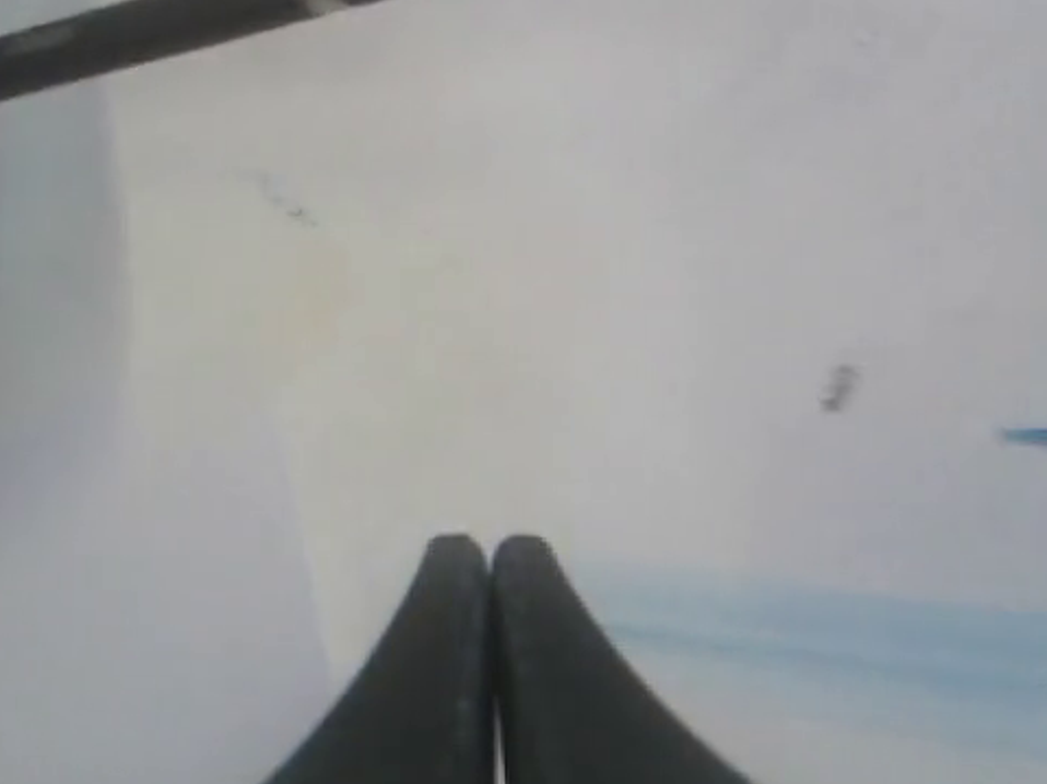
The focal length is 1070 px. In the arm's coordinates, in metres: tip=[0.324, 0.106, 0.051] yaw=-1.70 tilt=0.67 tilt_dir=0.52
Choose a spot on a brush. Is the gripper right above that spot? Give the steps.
Brush: pixel (208, 3)
Where the gripper would land: (601, 605)
Error right in the picture ≈ -0.051 m
Error up in the picture ≈ 0.089 m
Picture right, in the arm's axes = (cos(yaw), sin(yaw)) = (cos(-1.70), sin(-1.70)) = (-0.129, -0.992)
Picture up, in the arm's axes = (-sin(yaw), cos(yaw)) = (0.992, -0.129)
Move = error right × picture right + error up × picture up = -0.051 × (-0.129, -0.992) + 0.089 × (0.992, -0.129) = (0.095, 0.039) m
Target = tip + move = (0.324, 0.106) + (0.095, 0.039) = (0.419, 0.145) m
Length of the move = √(0.095² + 0.039²) = 0.103 m
Lined up (within 0.02 m)? 0.103 ≥ 0.02, so no
